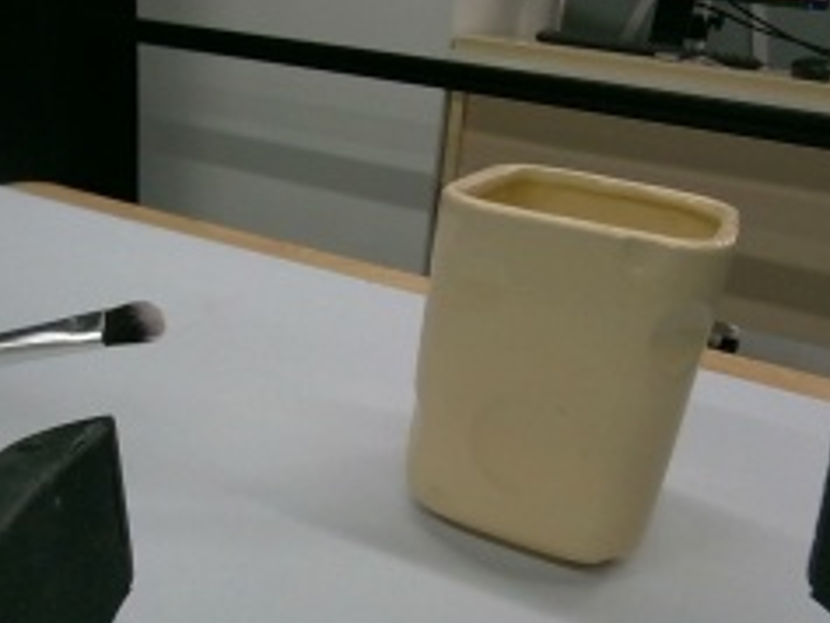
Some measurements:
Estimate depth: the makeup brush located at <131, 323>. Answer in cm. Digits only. 17.9
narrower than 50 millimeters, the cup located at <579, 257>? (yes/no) No.
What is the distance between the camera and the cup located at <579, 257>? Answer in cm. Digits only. 19.8
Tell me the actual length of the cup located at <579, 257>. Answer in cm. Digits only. 13.0
